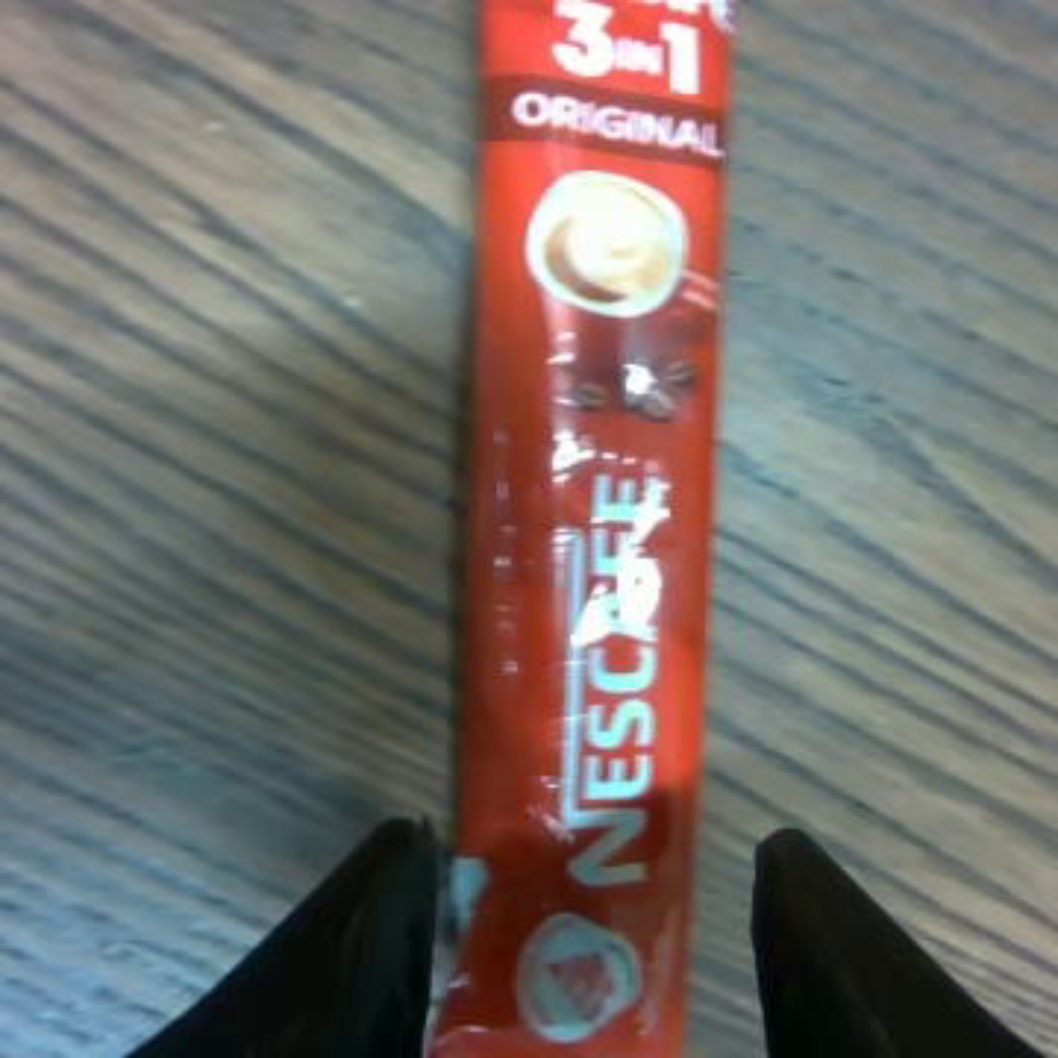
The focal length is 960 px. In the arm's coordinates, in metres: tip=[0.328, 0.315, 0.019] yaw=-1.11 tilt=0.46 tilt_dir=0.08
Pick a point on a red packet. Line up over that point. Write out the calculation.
Red packet: at (601, 72)
Going straight down, the gripper lands at: (588, 848)
Gap right in the picture ≈ 0.002 m
Gap up in the picture ≈ 0.086 m
Picture right, in the arm's axes = (cos(yaw), sin(yaw)) = (cos(-1.11), sin(-1.11)) = (0.445, -0.896)
Picture up, in the arm's axes = (-sin(yaw), cos(yaw)) = (0.896, 0.445)
Move = gap right × picture right + gap up × picture up = 0.002 × (0.445, -0.896) + 0.086 × (0.896, 0.445) = (0.078, 0.036) m
Target = tip + move = (0.328, 0.315) + (0.078, 0.036) = (0.406, 0.351) m
Distance to move = √(0.078² + 0.036²) = 0.086 m
Lined up before moving (within 0.02 m)? 0.086 ≥ 0.02, so no
